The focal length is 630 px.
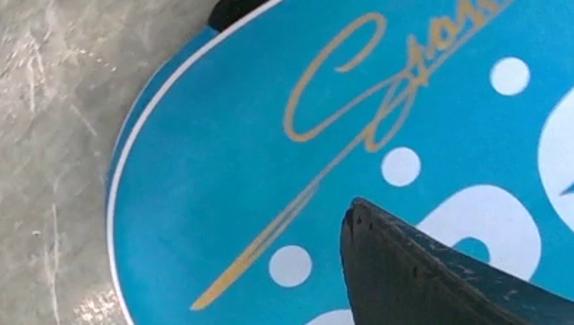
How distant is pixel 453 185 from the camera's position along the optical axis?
0.32 metres

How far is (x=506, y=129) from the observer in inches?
12.63

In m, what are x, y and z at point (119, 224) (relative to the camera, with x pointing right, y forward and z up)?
(-0.079, 0.288, -0.029)

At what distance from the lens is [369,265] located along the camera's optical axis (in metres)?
0.13

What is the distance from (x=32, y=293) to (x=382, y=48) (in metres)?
0.22

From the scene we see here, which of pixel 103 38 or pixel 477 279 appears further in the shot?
pixel 103 38

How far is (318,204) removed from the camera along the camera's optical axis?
30.6 cm

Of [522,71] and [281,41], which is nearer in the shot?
[281,41]

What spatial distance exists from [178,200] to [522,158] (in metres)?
0.17

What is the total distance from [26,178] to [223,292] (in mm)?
115

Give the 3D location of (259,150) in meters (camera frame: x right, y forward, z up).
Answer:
(-0.014, 0.296, 0.006)

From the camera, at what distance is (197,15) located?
1.015 ft

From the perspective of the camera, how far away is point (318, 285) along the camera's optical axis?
31.4cm

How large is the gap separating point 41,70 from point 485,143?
0.723 ft

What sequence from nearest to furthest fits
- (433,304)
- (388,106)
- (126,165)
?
(433,304) → (126,165) → (388,106)

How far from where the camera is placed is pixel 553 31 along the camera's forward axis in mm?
317

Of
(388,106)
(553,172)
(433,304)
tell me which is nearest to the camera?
(433,304)

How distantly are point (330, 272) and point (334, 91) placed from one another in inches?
3.46

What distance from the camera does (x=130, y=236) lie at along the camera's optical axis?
29.0 cm

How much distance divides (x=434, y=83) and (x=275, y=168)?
85 millimetres

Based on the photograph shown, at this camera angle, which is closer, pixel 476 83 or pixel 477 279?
pixel 477 279

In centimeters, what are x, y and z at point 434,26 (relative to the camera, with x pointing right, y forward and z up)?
(6.7, 30.4, 6.4)

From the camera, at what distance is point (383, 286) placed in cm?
12.3
